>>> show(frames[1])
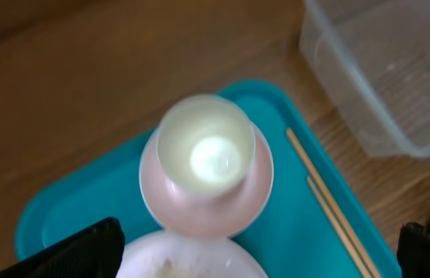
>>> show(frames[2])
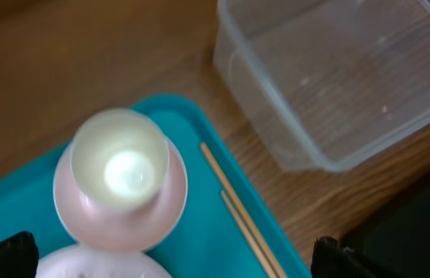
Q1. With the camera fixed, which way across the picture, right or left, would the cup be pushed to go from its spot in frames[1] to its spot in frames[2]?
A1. Left

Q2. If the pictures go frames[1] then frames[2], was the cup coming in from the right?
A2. Yes

